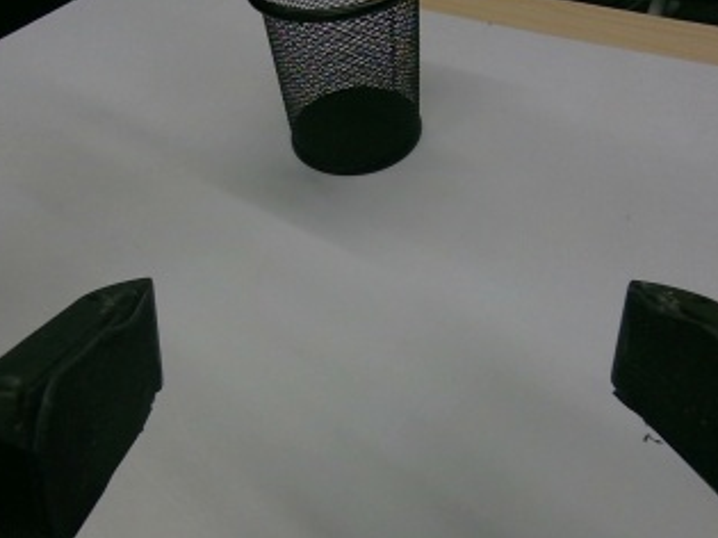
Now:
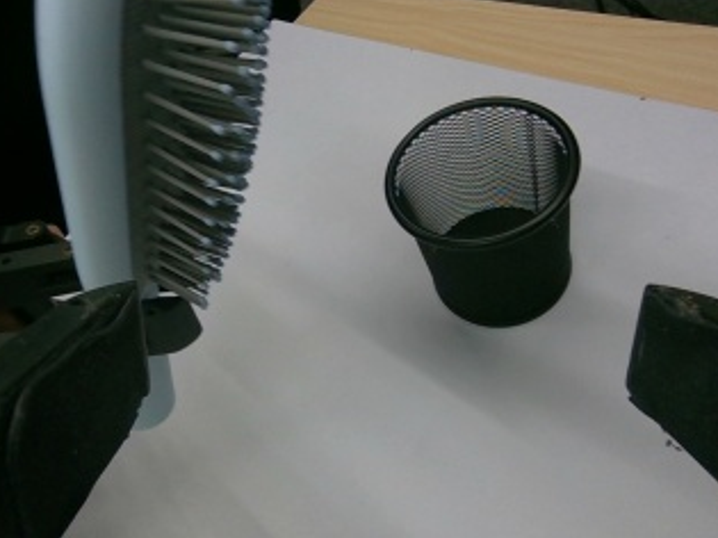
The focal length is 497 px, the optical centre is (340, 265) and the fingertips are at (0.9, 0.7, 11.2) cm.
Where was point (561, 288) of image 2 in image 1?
[411, 146]
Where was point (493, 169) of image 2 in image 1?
[353, 54]
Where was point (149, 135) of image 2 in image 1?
out of view
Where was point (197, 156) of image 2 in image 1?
out of view
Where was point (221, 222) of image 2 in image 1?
out of view
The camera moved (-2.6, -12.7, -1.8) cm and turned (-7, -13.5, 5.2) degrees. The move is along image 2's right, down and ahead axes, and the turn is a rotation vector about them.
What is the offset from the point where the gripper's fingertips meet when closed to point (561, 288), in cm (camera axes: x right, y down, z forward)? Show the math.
Match in image 1: (411, 146)
Lens distortion: small
With the camera's turn undone = (411, 146) rotated by (7, 13.5, -5.2) degrees = (527, 57)
Disparity in y = 57 - 288 = -231 px
Pixels from centre = 57 - 265 = -208 px
Depth = (focal length * move down - pixels from centre * move ahead) / disparity = (497 * (-12.7) - (-208) * (-1.8)) / (-231) = (-6311.9 - 374.4) / (-231) = -6686.3 / (-231) = 28.9 cm
Right of the camera = (x - centre x) * depth / focal length = (561 - 340) * 28.9 / 497 = 12.9 cm
Down from the camera = (y - centre y) * depth / focal length = (288 - 265) * 28.9 / 497 = 1.3 cm
Offset = (right, down, depth) - fingertips = (12.9, 1.3, 28.9) - (0.9, 0.7, 11.2) = (12.0, 0.6, 17.7) cm
Would the fingertips close on that exact spot? no
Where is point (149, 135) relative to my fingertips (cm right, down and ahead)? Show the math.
Match in image 1: out of view, so can't triangulate
Depth by eye ~ 11.1 cm
Right of the camera = (x - centre x) * depth / focal length = (149 - 340) * 11.1 / 497 = -4.3 cm
Down from the camera = (y - centre y) * depth / focal length = (135 - 265) * 11.1 / 497 = -2.9 cm
Offset = (right, down, depth) - fingertips = (-4.3, -2.9, 11.1) - (0.9, 0.7, 11.2) = (-5.2, -3.6, -0.1) cm
Would the fingertips close on that exact spot? no
